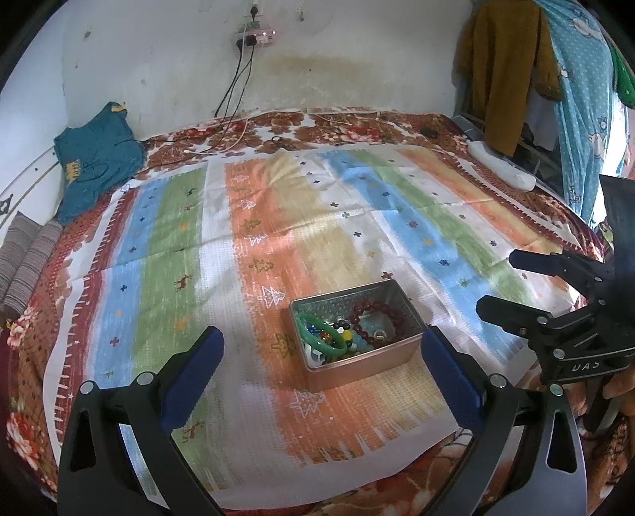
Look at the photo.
Prompt: Compute the norm of the vector from pixel (280, 236) to pixel (269, 430).
[a] 62.1 cm [b] 32.9 cm
Response: b

Prompt: how far away is pixel (380, 99) from the camera in this shot
[a] 58.8 cm [b] 103.5 cm
Response: b

Prompt: Pixel (269, 430) — depth?
[a] 21.1 cm [b] 4.9 cm [c] 10.2 cm
Response: a

Prompt: Does the camera see pixel (259, 206) from a shorter distance than pixel (280, 236)?
[a] Yes [b] No
Response: b

Prompt: Looking at this photo, what's the depth of pixel (189, 305)?
[a] 17.4 cm [b] 32.5 cm
Response: b

Prompt: How far is pixel (502, 133) from where the picture was taken?
[a] 171.3 cm [b] 369.8 cm [c] 79.4 cm [d] 798.1 cm
Response: c

